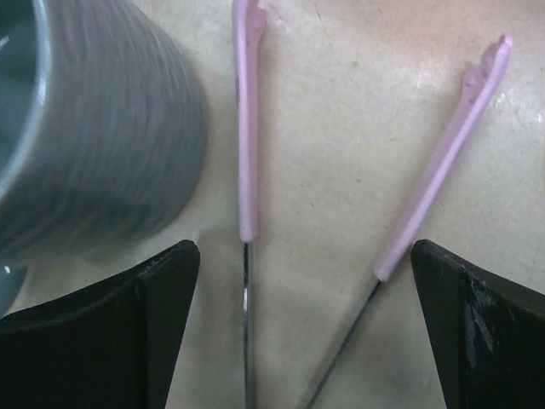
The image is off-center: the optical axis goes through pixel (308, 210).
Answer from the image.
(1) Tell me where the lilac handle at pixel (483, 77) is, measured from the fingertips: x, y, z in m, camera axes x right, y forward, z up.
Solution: 0.071, -0.003, 0.068
